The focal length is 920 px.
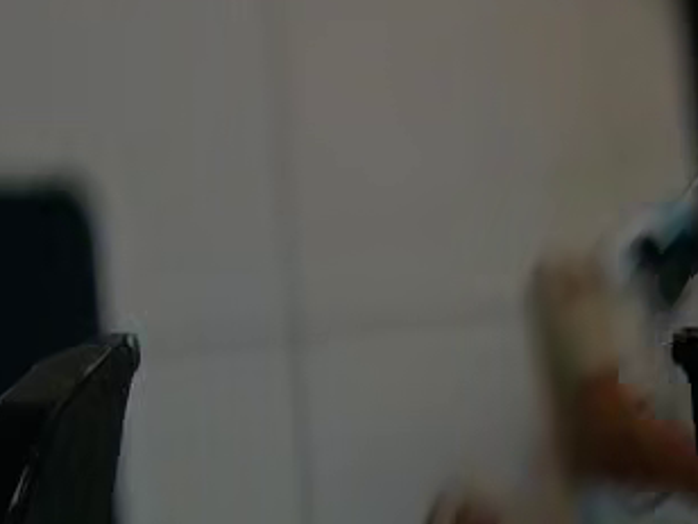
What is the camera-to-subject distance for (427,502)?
0.897 m

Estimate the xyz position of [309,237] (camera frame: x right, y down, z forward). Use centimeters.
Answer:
(-3.8, -2.4, 86.2)

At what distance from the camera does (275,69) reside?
0.869 meters

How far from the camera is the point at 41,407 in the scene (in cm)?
8.4

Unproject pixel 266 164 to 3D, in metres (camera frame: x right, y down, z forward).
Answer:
(-0.077, -0.091, 0.845)

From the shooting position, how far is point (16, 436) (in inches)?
3.17

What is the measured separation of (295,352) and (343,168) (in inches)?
7.45

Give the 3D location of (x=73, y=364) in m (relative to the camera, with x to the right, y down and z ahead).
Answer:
(-0.032, 0.012, 0.106)

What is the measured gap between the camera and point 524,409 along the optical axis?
996 mm

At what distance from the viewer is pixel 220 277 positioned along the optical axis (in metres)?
0.802

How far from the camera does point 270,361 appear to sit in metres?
0.819

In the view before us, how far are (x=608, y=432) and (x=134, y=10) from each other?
0.644m

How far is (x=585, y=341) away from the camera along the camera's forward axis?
1.030 m

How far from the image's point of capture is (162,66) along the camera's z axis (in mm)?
800
